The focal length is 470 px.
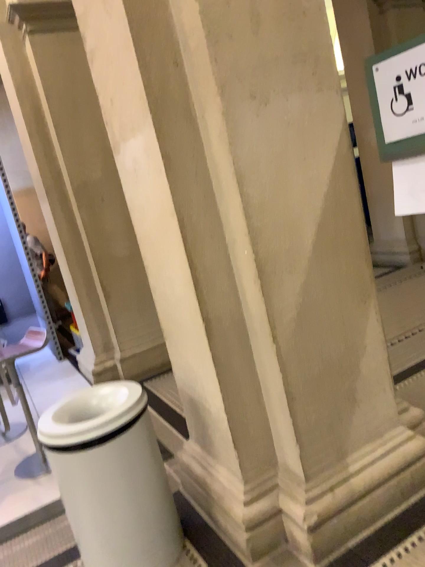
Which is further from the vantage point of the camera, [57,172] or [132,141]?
[57,172]

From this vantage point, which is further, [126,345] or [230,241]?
[126,345]

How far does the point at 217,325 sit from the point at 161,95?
883 mm

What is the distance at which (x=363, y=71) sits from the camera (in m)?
1.87

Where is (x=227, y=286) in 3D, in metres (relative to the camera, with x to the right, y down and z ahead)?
(0.06, 0.02, 1.87)

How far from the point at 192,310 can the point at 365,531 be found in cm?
115

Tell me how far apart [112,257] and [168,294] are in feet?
7.40

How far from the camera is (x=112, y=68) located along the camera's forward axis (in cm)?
186

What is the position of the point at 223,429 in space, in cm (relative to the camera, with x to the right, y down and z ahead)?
(4, 61, 194)

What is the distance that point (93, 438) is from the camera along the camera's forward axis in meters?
1.79

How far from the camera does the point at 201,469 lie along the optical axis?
7.27ft

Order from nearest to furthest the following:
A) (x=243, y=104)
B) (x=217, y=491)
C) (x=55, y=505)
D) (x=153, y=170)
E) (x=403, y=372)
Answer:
(x=243, y=104) → (x=153, y=170) → (x=217, y=491) → (x=55, y=505) → (x=403, y=372)

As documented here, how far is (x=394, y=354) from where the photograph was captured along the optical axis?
353cm

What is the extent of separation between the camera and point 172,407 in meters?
3.39

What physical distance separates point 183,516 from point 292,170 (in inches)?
65.7

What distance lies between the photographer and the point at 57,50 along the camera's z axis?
3871mm

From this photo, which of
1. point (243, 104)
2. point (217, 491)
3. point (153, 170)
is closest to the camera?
point (243, 104)

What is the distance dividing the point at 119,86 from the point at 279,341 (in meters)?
1.17

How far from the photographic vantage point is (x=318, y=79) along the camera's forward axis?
1.80 meters

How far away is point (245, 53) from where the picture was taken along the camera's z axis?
5.40 feet

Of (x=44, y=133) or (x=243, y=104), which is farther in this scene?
(x=44, y=133)

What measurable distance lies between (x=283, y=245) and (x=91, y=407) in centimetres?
108

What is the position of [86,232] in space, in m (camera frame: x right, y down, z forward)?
(-1.10, -0.43, 4.10)
